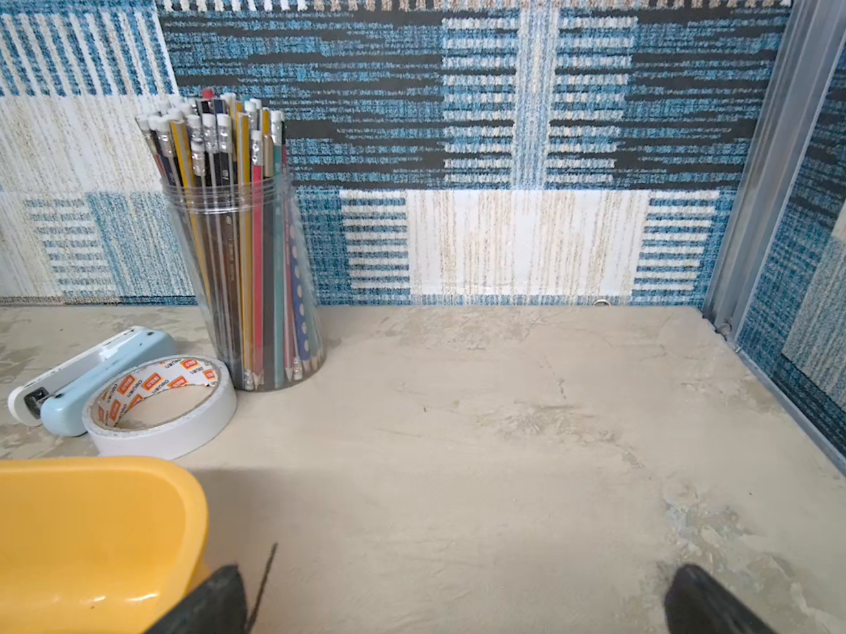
> Along the approach axis only, how far from the fingertips to the yellow tray near (15, 566)?
1. 21 millimetres
2. 10 millimetres
3. 80 millimetres
4. 41 millimetres
3. 80 millimetres
> Should the end effector go left or right so it's aligned with the yellow tray near (15, 566)?
1. left
2. right
1. left
> How far must the jaws travel forward to reach the level of the tape roll near (184, 434)?
1. 173 millimetres
2. 88 millimetres
1. 173 millimetres
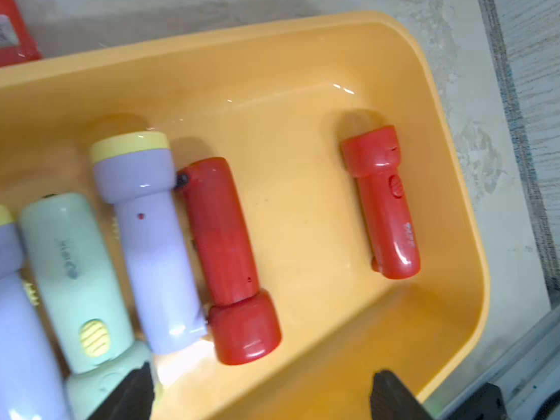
> Along the approach axis only, how far from the fingertips to the red flashlight near (245, 326)?
1. 88 millimetres
2. 62 millimetres
1. 88 millimetres
> Should the end effector go left or right so it's aligned with the red flashlight near (245, 326)?
1. left
2. right
1. left
